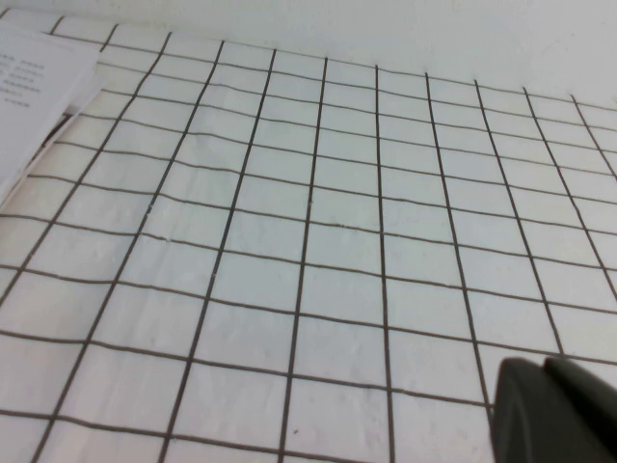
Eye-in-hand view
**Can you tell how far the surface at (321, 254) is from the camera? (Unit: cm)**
About 35.0 centimetres.

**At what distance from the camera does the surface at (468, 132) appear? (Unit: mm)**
About 487 millimetres.

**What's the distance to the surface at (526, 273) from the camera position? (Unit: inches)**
About 14.4 inches.

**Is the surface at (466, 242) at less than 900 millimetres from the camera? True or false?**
True.

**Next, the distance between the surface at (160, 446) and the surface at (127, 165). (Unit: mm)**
About 201 millimetres.

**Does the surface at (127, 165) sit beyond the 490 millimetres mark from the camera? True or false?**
False.

